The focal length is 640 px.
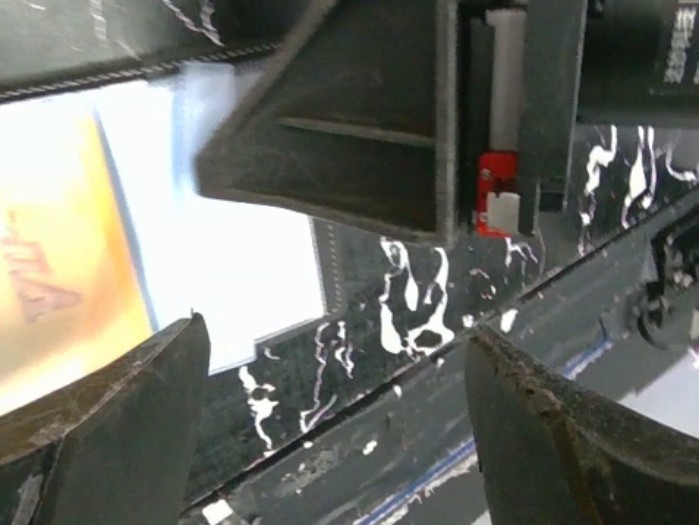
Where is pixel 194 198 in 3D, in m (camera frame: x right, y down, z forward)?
(-0.048, -0.020, 0.197)

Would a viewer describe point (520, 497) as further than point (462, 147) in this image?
No

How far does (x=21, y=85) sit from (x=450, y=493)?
279 mm

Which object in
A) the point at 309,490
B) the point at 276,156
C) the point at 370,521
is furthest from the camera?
the point at 370,521

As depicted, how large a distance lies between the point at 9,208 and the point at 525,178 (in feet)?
0.441

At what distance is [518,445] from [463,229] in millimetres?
57

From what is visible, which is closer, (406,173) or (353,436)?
(406,173)

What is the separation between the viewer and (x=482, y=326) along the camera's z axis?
31.2 centimetres

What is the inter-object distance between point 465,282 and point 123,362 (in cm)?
20.4

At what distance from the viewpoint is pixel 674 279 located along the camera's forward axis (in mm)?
406

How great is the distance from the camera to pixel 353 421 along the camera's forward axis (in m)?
0.281

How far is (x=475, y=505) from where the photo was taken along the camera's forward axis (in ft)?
1.163

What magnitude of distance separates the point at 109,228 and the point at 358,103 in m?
0.085

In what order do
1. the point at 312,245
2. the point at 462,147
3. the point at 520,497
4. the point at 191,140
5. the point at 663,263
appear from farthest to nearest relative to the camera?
the point at 663,263 → the point at 312,245 → the point at 191,140 → the point at 462,147 → the point at 520,497

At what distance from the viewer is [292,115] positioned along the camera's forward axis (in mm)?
157

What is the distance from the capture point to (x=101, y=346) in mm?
196

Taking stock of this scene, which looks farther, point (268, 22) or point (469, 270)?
point (469, 270)

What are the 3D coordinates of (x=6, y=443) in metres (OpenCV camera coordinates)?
(-0.041, 0.022, 0.075)

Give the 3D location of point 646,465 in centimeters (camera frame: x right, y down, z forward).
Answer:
(3.1, 2.1, 6.7)

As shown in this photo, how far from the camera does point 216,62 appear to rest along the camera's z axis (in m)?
0.190

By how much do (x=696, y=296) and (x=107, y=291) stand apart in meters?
0.394

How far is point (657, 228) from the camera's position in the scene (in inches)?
14.96

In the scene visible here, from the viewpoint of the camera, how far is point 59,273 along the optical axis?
181mm
